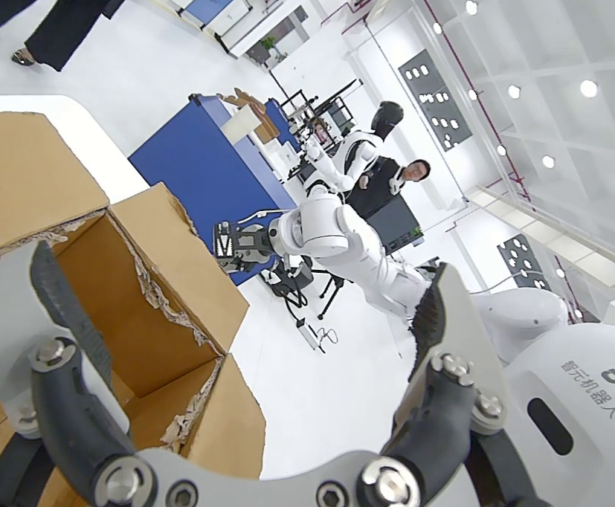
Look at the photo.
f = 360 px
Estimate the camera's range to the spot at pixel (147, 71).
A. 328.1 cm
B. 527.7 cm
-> A. 328.1 cm
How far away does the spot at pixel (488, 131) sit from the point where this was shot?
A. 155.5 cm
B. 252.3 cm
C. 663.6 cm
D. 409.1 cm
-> C. 663.6 cm
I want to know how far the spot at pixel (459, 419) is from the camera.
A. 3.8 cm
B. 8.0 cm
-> B. 8.0 cm
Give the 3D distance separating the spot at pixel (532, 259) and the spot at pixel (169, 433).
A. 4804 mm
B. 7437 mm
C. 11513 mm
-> B. 7437 mm
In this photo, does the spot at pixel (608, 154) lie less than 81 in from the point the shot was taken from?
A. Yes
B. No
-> B. No
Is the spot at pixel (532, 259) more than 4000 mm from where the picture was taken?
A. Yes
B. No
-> A. Yes
